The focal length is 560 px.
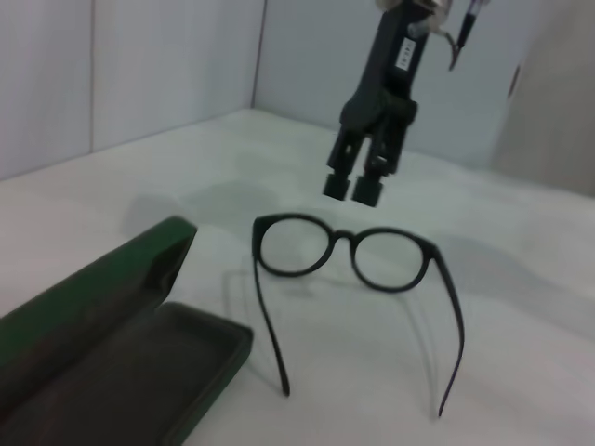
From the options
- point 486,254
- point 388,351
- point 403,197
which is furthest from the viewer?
point 403,197

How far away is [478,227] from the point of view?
24.68 inches

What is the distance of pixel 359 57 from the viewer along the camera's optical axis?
33.78 inches

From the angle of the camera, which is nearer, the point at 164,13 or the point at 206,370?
the point at 206,370

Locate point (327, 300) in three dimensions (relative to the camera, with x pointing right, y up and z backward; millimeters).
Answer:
(28, -57, -432)

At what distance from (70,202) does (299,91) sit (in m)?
0.497

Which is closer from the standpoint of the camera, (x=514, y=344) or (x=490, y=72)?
(x=514, y=344)

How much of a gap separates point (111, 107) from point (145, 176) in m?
0.092

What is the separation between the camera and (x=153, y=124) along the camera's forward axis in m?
0.705

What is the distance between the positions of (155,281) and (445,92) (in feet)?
2.037

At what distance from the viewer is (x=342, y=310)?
42.3cm

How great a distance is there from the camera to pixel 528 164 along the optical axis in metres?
0.903

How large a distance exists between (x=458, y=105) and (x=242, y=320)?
570 mm

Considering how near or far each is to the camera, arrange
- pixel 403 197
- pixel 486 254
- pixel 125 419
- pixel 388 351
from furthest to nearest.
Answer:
pixel 403 197, pixel 486 254, pixel 388 351, pixel 125 419

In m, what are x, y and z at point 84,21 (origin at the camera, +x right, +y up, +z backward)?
(-0.198, 0.195, -0.547)

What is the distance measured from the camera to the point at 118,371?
0.310 m

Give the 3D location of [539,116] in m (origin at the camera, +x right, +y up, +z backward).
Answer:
(0.378, 0.166, -0.870)

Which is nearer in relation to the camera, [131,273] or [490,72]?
[131,273]

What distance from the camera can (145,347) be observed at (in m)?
0.331

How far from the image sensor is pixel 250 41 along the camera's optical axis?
2.881ft

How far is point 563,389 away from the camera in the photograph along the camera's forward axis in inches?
14.88

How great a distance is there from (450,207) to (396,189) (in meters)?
0.070

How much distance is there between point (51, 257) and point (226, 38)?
1.610 ft
